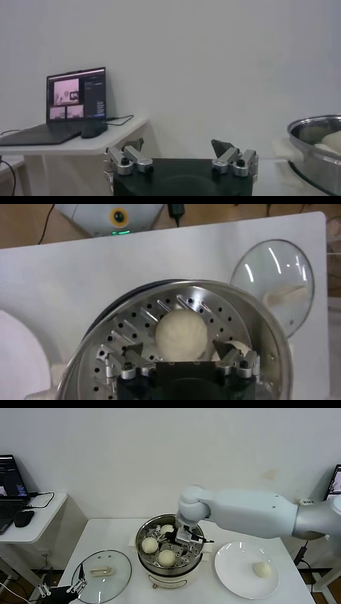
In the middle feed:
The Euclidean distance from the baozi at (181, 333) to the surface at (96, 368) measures 131 millimetres.
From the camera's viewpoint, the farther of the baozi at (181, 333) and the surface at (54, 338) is the surface at (54, 338).
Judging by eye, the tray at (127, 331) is 246 millimetres from the camera.
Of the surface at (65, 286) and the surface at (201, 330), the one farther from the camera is the surface at (65, 286).
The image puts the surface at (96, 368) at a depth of 245 millimetres.
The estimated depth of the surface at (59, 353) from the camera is 363 millimetres.
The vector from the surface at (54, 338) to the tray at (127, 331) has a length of 213 millimetres.
